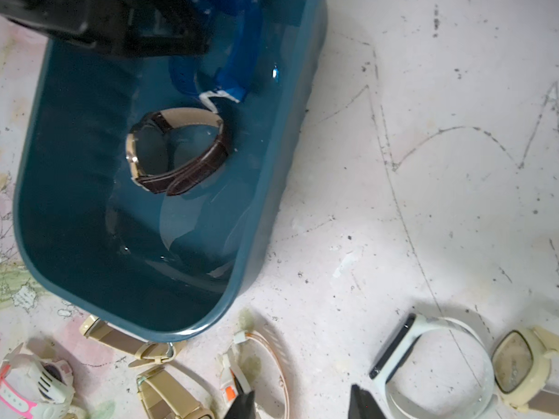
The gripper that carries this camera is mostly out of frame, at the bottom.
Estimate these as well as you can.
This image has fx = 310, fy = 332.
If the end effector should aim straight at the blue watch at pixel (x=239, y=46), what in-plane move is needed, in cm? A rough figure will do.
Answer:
Move 4 cm left and 10 cm up to align with the blue watch at pixel (x=239, y=46).
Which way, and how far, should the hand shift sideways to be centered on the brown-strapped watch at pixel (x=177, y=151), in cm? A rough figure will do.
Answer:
Best guess: 9 cm left.
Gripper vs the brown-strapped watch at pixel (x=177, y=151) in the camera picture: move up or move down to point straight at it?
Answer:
It has to go up to point at the brown-strapped watch at pixel (x=177, y=151).
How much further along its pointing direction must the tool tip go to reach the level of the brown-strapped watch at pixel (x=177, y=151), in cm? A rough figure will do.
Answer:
17 cm along the approach axis.
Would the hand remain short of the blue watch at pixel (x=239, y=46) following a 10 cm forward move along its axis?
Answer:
yes
